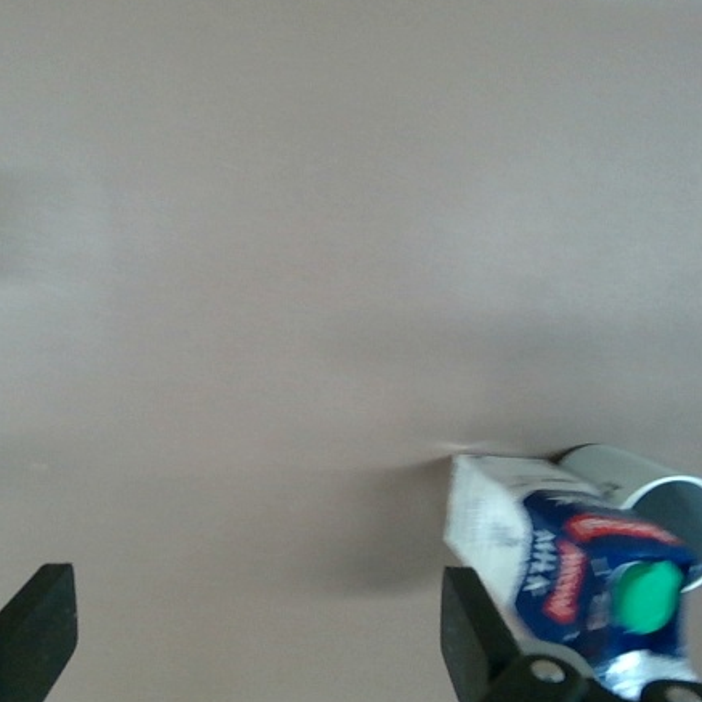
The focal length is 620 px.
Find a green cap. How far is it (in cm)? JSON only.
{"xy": [648, 590], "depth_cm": 29.8}
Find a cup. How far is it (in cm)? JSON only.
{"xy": [672, 498], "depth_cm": 45.6}
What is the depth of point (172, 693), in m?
0.497
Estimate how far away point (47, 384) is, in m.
0.460
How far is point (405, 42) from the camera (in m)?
0.450
